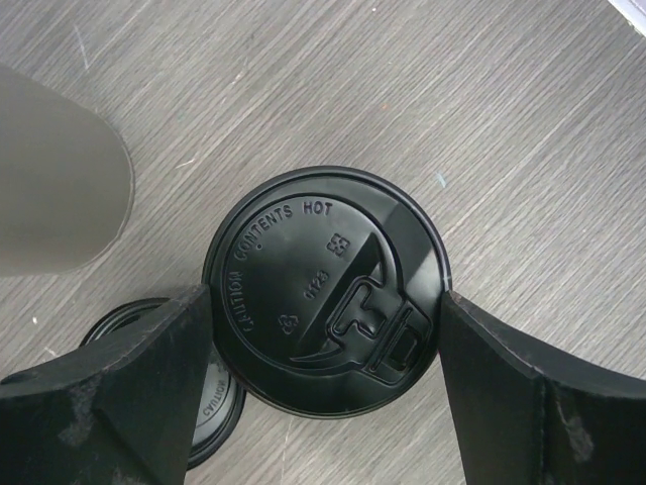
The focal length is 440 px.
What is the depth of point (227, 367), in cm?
14.3
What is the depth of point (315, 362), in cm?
14.1
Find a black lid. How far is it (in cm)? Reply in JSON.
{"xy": [326, 270], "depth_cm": 14.4}
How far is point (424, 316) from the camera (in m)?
0.142
